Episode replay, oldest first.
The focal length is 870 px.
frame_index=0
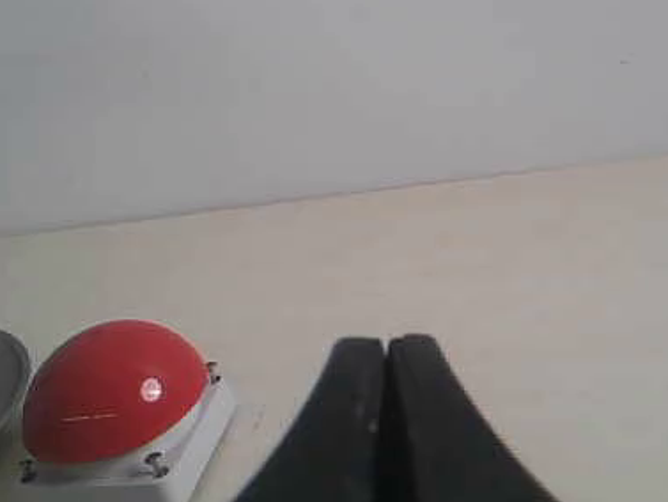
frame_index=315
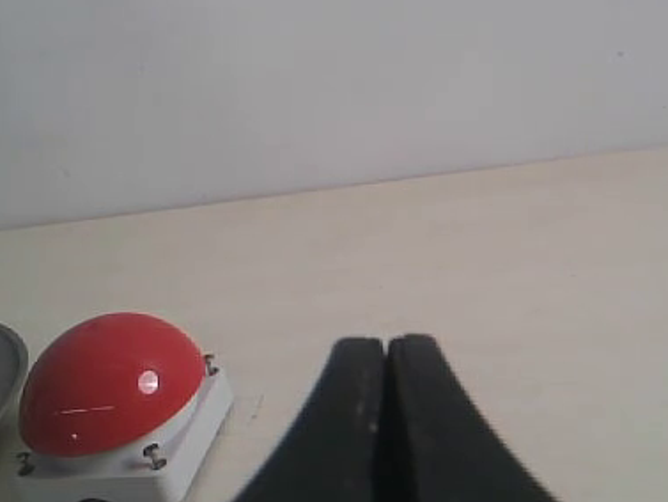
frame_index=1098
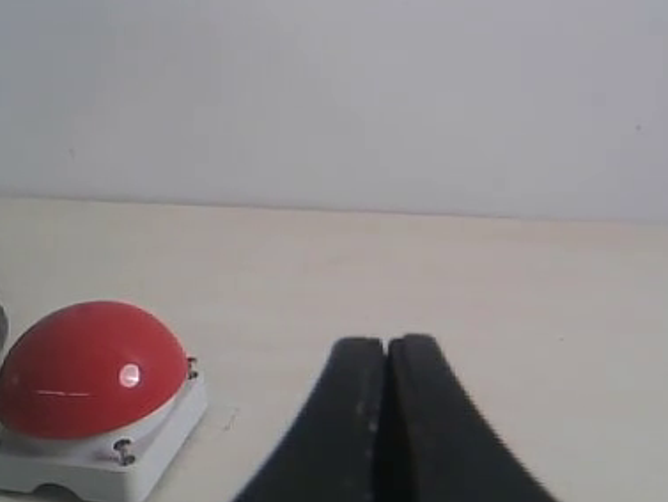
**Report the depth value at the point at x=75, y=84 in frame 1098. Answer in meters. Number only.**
0.693

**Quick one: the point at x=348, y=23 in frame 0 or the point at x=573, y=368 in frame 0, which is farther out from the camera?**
point at x=348, y=23 in frame 0

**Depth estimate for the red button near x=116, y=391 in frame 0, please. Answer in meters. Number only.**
0.426

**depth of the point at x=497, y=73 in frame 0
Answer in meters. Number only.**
0.641

